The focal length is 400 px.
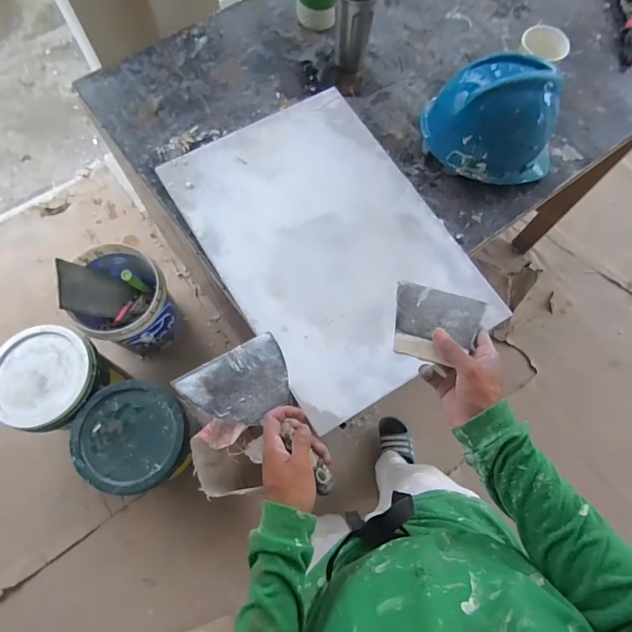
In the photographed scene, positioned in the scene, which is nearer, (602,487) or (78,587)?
(78,587)

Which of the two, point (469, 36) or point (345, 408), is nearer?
point (345, 408)

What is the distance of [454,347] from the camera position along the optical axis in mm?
435

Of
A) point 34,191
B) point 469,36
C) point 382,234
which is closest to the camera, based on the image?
point 382,234

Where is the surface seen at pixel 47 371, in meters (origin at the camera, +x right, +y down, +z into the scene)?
(-0.750, 0.159, 1.111)

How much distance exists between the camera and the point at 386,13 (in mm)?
992

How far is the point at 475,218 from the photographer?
0.805 m

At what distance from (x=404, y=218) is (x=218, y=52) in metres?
0.554

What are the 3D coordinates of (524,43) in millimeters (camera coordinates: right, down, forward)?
(426, -549, 877)

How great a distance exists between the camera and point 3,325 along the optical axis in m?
1.532

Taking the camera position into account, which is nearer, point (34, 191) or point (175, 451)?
point (175, 451)

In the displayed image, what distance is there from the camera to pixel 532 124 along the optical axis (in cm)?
72.6

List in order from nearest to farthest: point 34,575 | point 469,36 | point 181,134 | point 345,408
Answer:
point 345,408
point 181,134
point 469,36
point 34,575

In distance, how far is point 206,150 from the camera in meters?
0.818

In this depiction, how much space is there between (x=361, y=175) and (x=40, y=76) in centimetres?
211.8

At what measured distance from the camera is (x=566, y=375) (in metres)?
1.473

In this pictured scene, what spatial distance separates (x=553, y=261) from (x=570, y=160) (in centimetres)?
89.8

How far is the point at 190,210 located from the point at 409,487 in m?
0.631

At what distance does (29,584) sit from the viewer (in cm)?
119.0

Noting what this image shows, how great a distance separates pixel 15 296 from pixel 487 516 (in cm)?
177.9

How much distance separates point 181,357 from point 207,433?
21.95 inches

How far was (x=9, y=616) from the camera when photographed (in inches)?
45.03

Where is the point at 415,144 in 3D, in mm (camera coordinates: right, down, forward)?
(204, -346, 860)
